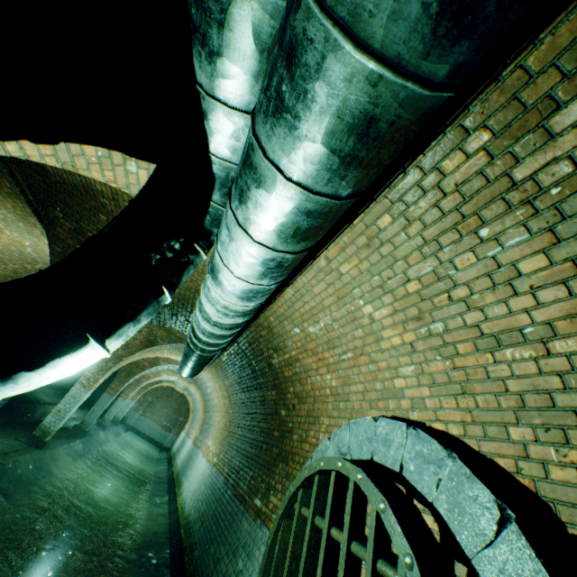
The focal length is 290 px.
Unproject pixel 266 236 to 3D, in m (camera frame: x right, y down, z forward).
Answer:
(-0.12, -0.28, 1.54)

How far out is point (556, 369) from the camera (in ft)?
5.29

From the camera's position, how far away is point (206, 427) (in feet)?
45.8

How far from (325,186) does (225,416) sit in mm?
10777

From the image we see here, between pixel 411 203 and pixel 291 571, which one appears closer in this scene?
pixel 411 203

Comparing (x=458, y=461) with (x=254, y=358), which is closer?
(x=458, y=461)

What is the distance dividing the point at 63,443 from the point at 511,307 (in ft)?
44.3

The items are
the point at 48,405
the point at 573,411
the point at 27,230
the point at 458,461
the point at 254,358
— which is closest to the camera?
the point at 573,411

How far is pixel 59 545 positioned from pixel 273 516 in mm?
4913

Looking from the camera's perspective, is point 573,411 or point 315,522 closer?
point 573,411

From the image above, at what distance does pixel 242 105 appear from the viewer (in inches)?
58.1

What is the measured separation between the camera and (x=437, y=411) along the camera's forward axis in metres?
2.31

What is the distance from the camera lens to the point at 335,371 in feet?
12.0

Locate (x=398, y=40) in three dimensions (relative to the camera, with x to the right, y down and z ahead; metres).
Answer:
(0.27, -0.61, 0.71)

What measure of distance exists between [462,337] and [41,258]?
11568 mm

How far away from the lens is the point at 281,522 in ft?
10.1

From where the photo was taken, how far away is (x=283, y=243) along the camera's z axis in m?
1.57

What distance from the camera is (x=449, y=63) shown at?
0.76 m

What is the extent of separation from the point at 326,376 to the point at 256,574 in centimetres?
236

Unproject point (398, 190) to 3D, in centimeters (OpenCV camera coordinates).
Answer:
(77, -69, 203)

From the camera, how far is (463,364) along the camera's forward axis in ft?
6.91

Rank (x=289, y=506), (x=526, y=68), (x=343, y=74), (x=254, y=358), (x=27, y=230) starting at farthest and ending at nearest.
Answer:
(x=27, y=230) > (x=254, y=358) > (x=289, y=506) > (x=526, y=68) > (x=343, y=74)

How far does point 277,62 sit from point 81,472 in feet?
42.9
